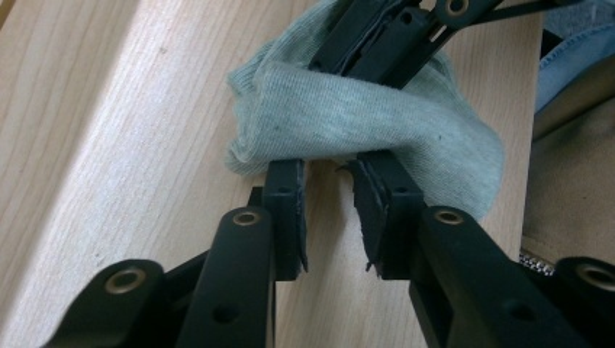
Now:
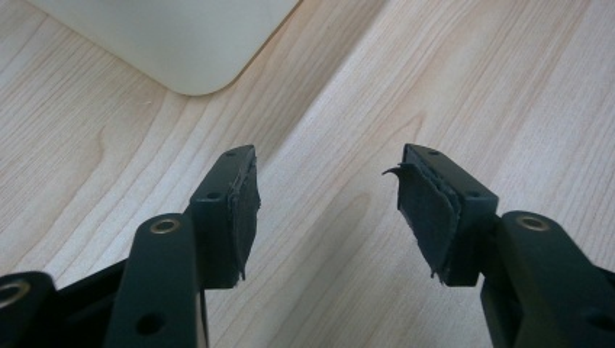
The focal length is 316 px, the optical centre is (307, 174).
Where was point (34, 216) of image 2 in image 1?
out of view
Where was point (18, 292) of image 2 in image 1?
on the gripper
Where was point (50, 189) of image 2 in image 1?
out of view
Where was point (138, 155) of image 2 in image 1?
out of view
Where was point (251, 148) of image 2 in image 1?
moved
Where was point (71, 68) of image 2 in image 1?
out of view
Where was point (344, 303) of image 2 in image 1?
out of view
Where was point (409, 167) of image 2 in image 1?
on the gripper
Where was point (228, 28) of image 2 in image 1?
out of view
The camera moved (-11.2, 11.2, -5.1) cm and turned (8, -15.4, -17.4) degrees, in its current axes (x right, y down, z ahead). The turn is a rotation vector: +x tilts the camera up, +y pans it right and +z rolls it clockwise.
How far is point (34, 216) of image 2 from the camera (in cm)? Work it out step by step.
Match in image 1: out of view, so can't triangulate
Depth ≈ 15.3 cm
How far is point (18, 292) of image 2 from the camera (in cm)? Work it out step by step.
Match in image 1: it moves with the camera, so can't triangulate
Depth ≈ 5.7 cm
